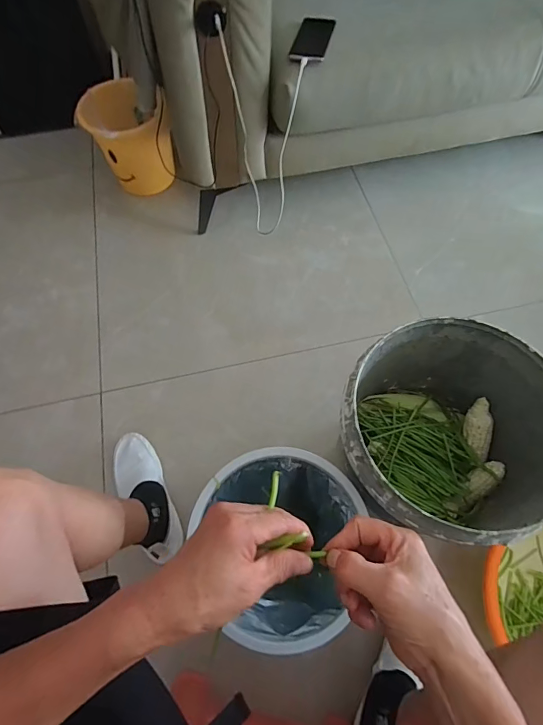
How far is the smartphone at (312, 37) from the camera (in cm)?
81.9
